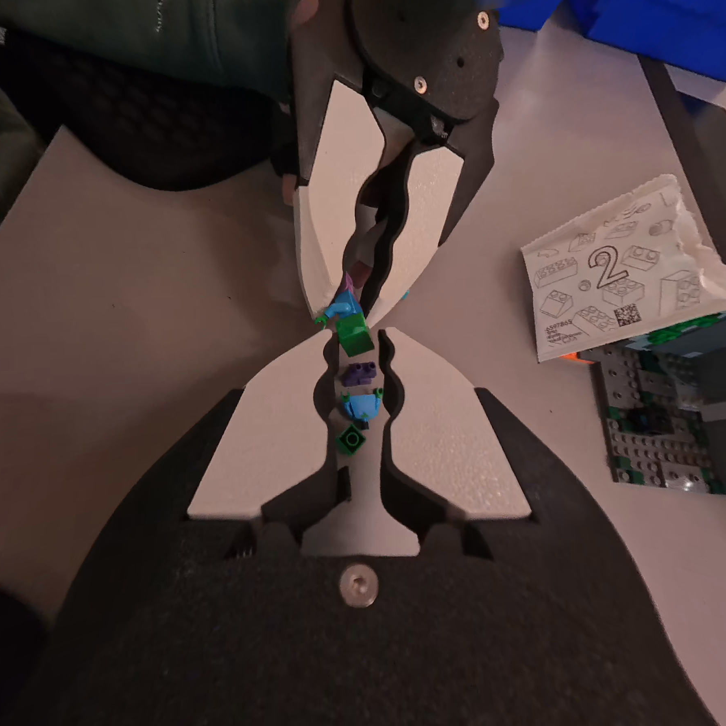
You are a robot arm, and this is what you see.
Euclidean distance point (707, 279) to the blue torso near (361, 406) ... 19 cm
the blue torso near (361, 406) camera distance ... 18 cm
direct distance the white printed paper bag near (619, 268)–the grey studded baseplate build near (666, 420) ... 10 cm
